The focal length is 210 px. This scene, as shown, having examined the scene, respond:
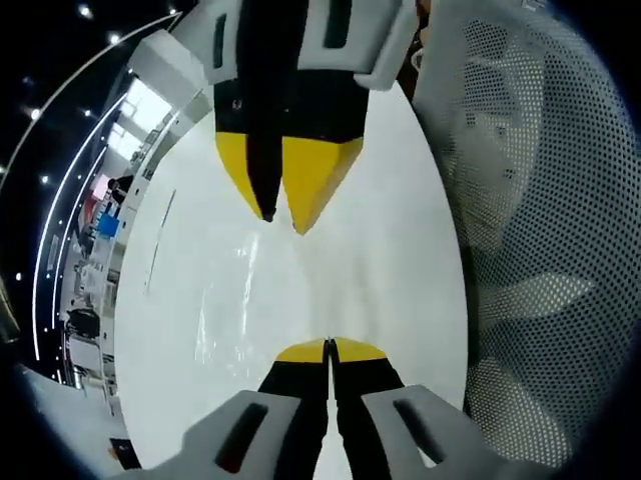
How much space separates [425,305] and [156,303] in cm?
51.0

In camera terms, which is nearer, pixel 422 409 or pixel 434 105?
pixel 422 409

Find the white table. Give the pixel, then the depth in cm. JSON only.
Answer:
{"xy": [402, 250], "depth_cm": 16.8}

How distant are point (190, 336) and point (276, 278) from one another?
194 millimetres

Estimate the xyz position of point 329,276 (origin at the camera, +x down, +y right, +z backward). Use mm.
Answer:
(31, 2, -190)

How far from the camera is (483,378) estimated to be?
102 millimetres

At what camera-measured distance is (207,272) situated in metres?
0.28

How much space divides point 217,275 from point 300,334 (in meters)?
0.16

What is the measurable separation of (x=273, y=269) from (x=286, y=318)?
0.06 meters

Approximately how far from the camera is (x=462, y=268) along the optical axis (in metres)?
0.14

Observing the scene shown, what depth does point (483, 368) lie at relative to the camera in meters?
0.11

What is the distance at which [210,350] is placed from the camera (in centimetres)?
22.5

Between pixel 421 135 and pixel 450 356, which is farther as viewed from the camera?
pixel 421 135

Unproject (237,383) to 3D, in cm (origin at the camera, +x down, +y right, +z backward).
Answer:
(16.4, -10.2, -18.9)

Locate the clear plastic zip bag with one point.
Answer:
(235,296)

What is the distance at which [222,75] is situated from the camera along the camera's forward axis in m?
0.06

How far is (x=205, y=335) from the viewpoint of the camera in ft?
0.78

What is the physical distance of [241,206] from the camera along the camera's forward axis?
292mm

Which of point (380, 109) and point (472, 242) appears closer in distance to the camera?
point (472, 242)
